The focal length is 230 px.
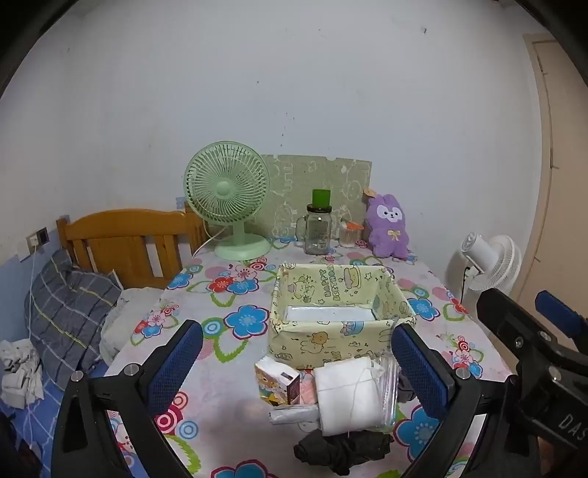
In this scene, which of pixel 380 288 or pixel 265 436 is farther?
pixel 380 288

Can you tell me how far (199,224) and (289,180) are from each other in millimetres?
339

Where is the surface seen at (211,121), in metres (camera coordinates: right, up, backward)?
(-0.283, 0.450, -0.613)

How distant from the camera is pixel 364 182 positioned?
2.353 ft

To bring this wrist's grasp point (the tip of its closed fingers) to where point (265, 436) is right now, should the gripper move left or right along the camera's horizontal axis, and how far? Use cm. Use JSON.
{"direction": "left", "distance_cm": 3.7}

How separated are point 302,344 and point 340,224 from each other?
0.527 m

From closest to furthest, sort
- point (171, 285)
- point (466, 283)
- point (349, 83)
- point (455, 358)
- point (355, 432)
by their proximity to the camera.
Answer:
point (355, 432) → point (455, 358) → point (171, 285) → point (349, 83) → point (466, 283)

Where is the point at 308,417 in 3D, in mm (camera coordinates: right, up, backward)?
(14, -193, -223)

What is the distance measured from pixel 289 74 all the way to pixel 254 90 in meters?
0.128

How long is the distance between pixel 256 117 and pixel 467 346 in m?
0.825

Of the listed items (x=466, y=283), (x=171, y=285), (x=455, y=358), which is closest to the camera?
(x=455, y=358)

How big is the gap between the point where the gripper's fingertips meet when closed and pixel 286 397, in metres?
0.150

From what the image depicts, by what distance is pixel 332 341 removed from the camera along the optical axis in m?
0.269

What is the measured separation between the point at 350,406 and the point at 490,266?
0.821 meters

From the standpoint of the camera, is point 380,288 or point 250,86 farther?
point 250,86

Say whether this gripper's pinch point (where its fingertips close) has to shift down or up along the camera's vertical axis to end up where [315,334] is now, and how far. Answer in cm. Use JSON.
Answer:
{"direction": "down", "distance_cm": 5.8}

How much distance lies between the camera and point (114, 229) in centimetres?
72.2

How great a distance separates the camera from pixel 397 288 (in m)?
0.332

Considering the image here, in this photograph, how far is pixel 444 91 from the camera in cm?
54.5

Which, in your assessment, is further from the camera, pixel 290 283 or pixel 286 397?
pixel 290 283

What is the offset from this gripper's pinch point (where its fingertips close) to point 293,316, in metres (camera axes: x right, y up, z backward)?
(-0.005, -0.074, -0.274)

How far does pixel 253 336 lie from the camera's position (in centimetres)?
36.5

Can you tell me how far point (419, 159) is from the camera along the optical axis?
672 mm

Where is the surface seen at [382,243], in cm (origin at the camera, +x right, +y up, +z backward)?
(26.0, 4.2, -65.2)

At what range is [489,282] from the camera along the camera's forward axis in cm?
61.6

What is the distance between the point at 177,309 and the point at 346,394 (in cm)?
36.1

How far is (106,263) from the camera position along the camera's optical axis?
0.786m
